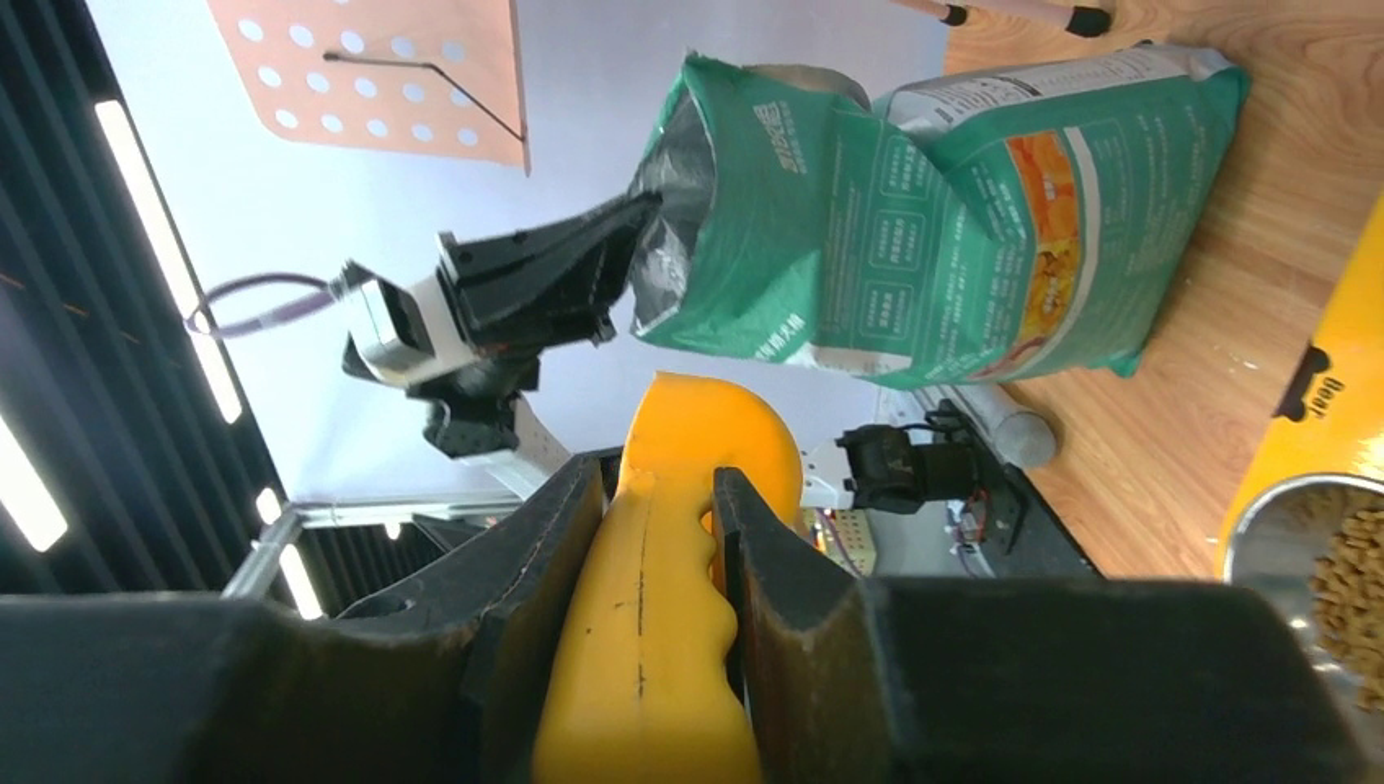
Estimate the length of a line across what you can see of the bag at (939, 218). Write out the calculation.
Actual size ≈ 17.4 cm
Endpoints: (937, 80), (943, 380)
Apparent size = √((943 - 937)² + (380 - 80)²) = 300 px
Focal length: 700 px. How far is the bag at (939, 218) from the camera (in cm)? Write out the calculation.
Distance = focal length × actual size / apparent size = 700 × 17.4 / 300 = 40.6 cm
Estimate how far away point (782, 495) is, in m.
0.17
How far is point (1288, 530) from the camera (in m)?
0.35
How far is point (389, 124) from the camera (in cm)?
67.0
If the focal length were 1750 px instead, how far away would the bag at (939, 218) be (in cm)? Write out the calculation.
Distance = focal length × actual size / apparent size = 1750 × 17.4 / 300 = 101.5 cm
